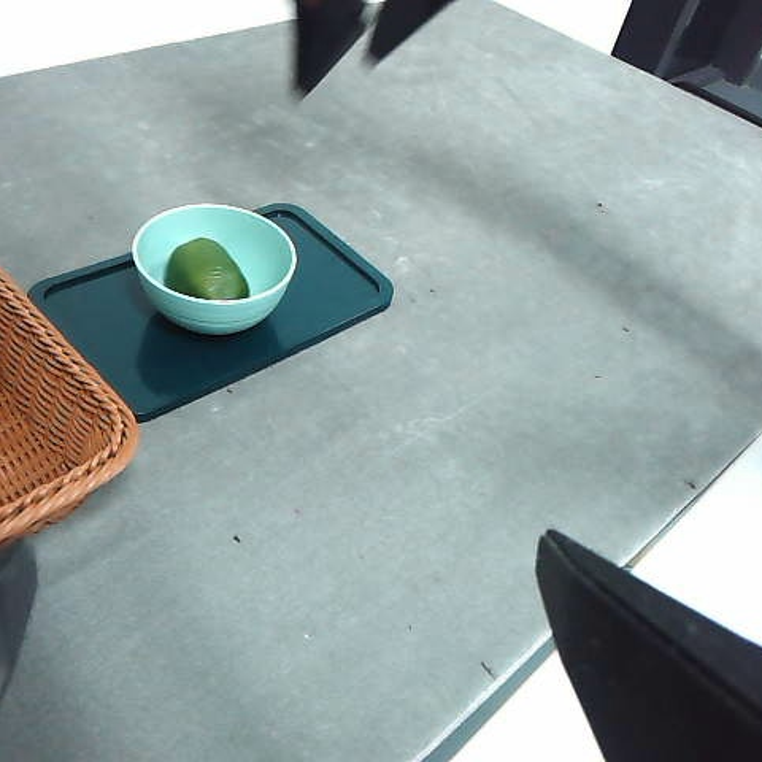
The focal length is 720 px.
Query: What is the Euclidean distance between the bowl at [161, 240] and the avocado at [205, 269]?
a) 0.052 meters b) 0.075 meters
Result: a
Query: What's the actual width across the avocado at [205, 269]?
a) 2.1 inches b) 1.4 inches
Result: a
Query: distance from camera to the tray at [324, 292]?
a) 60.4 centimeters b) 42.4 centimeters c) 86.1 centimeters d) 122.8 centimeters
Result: a
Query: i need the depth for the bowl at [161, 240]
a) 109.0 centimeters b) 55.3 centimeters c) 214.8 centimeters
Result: b
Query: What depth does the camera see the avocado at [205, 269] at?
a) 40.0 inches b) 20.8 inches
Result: b
